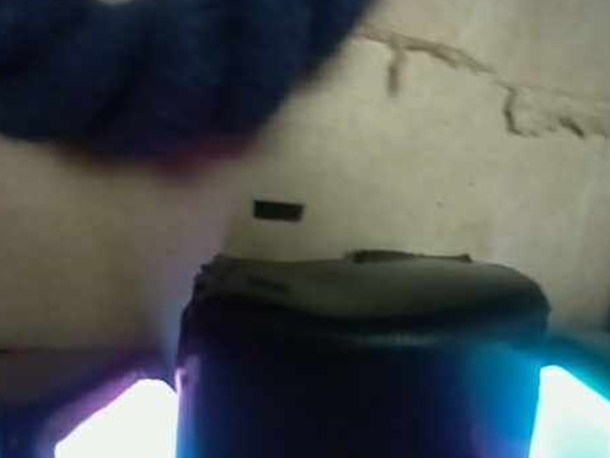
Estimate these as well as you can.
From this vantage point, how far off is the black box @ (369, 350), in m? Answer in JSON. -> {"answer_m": 0.046}
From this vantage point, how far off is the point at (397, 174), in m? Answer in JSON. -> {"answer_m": 0.062}
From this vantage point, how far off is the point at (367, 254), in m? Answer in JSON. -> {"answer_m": 0.063}
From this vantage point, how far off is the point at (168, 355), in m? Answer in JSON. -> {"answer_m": 0.063}
